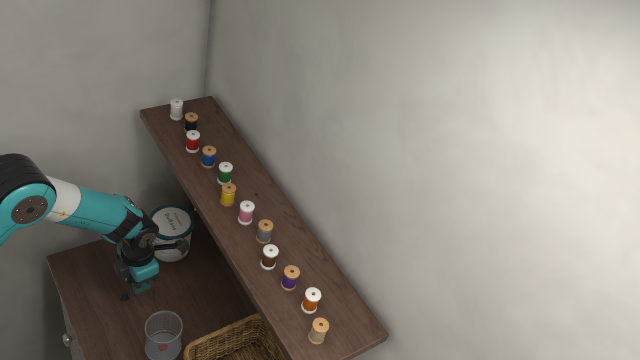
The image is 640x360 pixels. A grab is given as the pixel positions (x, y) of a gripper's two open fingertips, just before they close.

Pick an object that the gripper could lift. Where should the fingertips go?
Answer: [[296, 299], [322, 308]]

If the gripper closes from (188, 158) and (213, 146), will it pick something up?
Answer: No

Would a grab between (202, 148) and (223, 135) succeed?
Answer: No

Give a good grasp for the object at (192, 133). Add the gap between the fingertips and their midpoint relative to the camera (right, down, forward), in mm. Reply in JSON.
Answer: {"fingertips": [[181, 144], [203, 145]], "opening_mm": 47, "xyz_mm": [-274, -75, 1203]}

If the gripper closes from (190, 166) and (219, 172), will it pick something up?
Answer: No

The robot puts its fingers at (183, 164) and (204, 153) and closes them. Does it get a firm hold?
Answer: No

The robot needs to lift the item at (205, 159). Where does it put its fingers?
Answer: [[197, 159], [219, 162]]

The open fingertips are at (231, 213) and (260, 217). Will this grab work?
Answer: Yes

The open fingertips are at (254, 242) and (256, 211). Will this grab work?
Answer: No

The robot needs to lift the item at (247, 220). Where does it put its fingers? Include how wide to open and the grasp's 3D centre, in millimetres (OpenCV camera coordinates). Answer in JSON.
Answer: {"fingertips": [[233, 214], [257, 218]], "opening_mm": 47, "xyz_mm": [-144, 70, 1092]}

